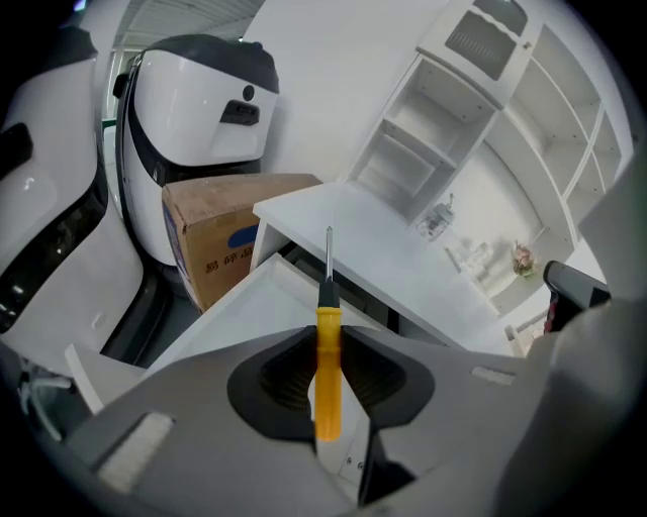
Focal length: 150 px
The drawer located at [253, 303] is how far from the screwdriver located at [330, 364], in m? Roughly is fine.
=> 0.26 metres.
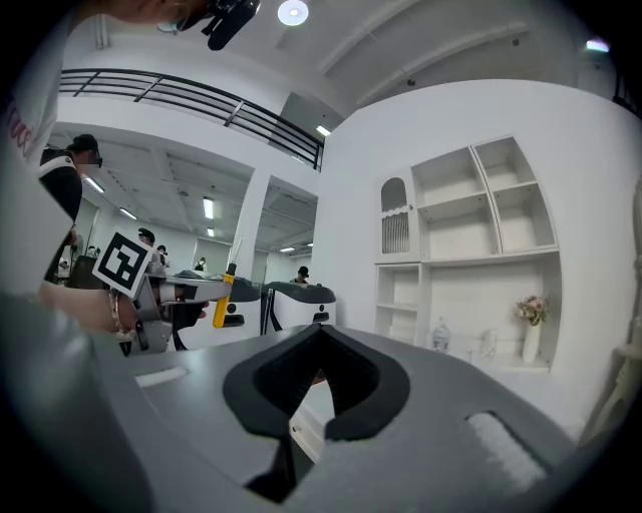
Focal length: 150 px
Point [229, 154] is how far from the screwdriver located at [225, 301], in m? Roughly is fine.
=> 1.85 metres.
